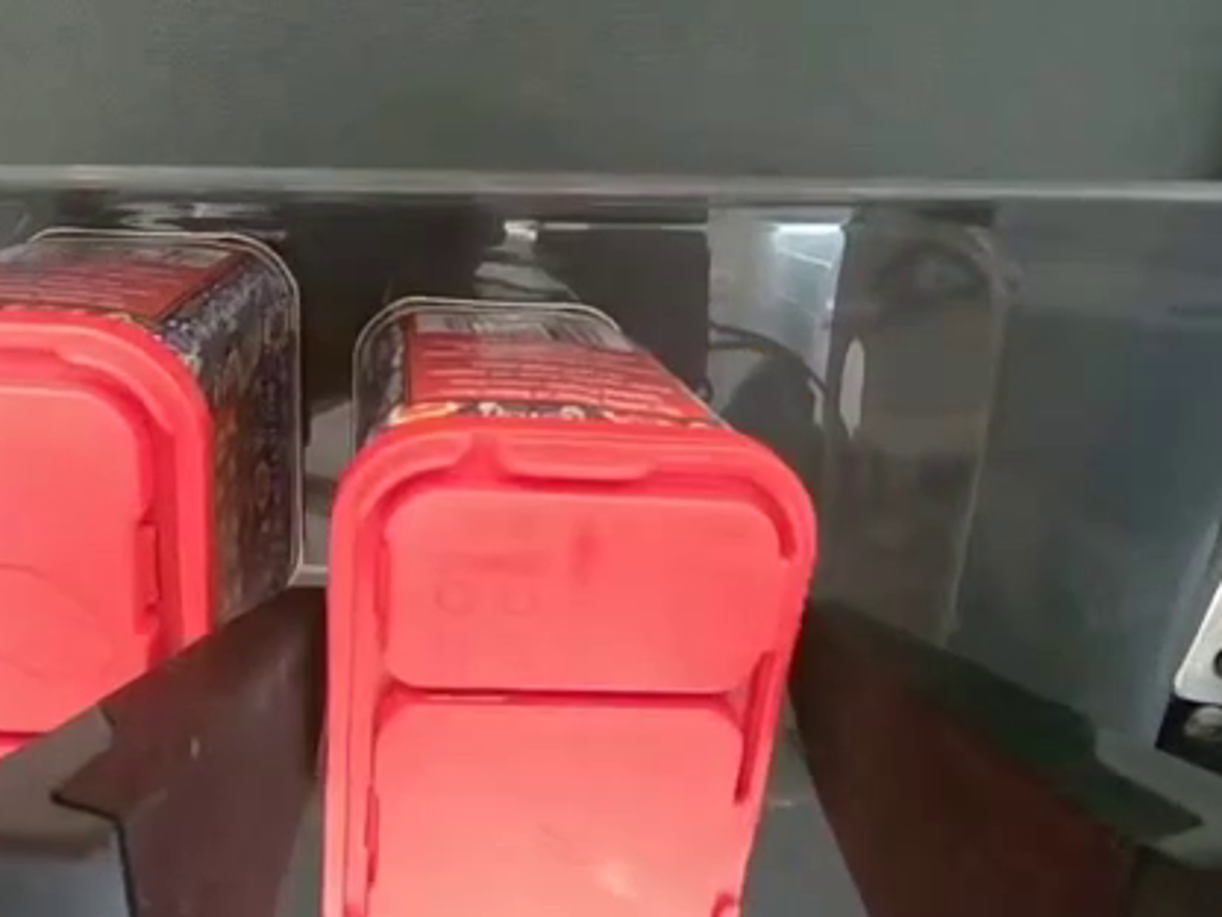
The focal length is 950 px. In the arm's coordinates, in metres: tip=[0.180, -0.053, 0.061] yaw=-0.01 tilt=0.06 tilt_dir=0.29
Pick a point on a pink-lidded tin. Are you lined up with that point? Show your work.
Pink-lidded tin: at (559, 700)
Going straight down, the gripper lands at: (571, 624)
Gap right in the image ~ -0.004 m
Gap up in the image ~ 0.000 m
Image right, in the arm's axes = (cos(yaw), sin(yaw)) = (cos(-0.01), sin(-0.01)) = (1.000, -0.010)
Image up, in the arm's axes = (-sin(yaw), cos(yaw)) = (0.010, 1.000)
Move = gap right * image right + gap up * image up = -0.004 * (1.000, -0.010) + 0.000 * (0.010, 1.000) = (-0.004, 0.000) m
New position = tip + move = (0.180, -0.053) + (-0.004, 0.000) = (0.176, -0.053) m
Distance to move = sqrt((-0.004)**2 + 0.000**2) = 0.004 m
Lined up (within 0.02 m)? 0.004 < 0.02, so yes
